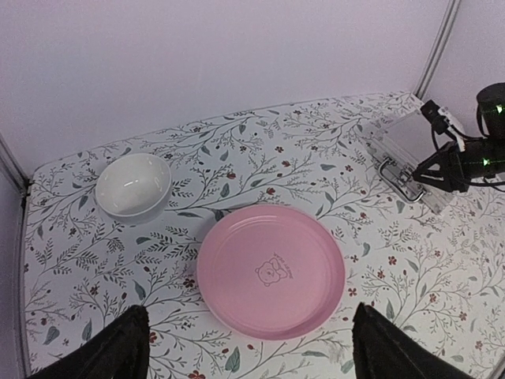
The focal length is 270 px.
For the white bowl seen at (132, 191) to reach the pink plate seen at (271, 272), which vertical direction in the image does it need to move?
Answer:
down
Which way must the white bowl seen at (132, 191) move to be centred horizontally in the photo, right or left?
Answer:
right
Is the white bowl seen at (132, 191) on the right-hand or left-hand side of the pink plate seen at (271, 272) in this picture?
Answer:
left
